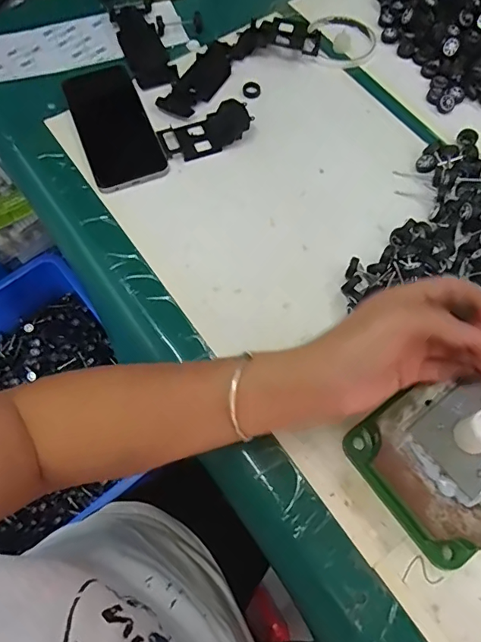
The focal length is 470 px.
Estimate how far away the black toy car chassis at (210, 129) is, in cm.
48.9
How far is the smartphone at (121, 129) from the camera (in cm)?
50.1
